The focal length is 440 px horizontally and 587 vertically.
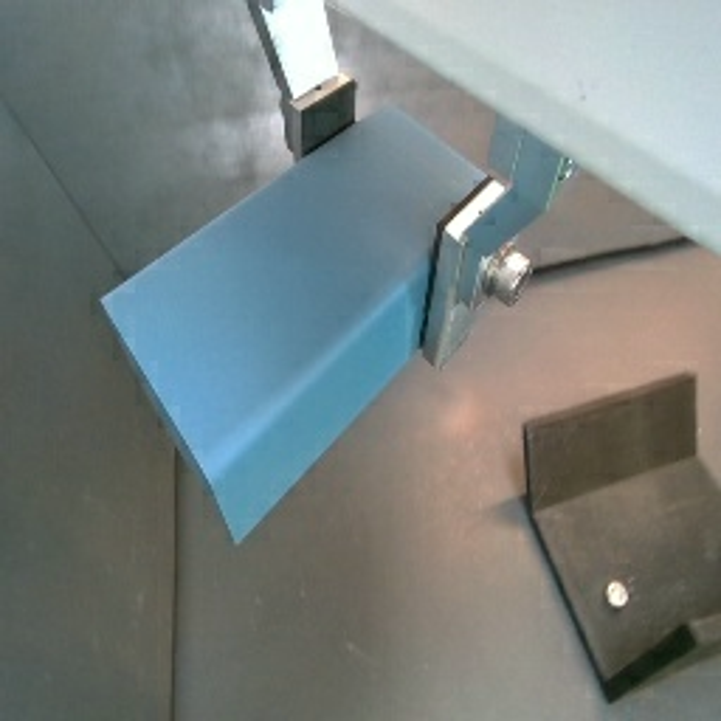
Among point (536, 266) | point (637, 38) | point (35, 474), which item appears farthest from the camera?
point (536, 266)

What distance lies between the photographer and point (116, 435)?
245mm

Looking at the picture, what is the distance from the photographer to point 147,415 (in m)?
0.269

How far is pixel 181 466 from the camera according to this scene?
27.8 centimetres

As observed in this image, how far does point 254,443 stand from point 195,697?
0.167m

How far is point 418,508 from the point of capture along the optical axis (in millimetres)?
266

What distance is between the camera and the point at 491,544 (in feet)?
0.838

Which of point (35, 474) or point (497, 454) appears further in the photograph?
point (497, 454)

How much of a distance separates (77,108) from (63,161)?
0.029 meters

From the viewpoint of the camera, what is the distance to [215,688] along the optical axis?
0.216 metres

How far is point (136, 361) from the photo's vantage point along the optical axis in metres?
0.107

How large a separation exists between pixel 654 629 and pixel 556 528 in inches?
2.25

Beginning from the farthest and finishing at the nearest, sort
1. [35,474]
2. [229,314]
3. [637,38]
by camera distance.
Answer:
[35,474] > [229,314] > [637,38]

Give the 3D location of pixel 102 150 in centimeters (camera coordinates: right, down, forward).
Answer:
(-17.1, -10.9, 29.9)

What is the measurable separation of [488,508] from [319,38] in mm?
214

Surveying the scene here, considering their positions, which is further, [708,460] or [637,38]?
[708,460]

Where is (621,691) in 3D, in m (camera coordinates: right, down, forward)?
(0.127, 0.116, 0.206)

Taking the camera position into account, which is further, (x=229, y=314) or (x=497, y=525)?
(x=497, y=525)

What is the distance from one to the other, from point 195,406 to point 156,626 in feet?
0.523

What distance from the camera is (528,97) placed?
0.204 feet

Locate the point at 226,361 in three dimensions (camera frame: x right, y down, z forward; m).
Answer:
(-0.030, 0.000, 0.106)

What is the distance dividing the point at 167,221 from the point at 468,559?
0.852 feet

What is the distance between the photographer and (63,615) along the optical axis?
186 millimetres
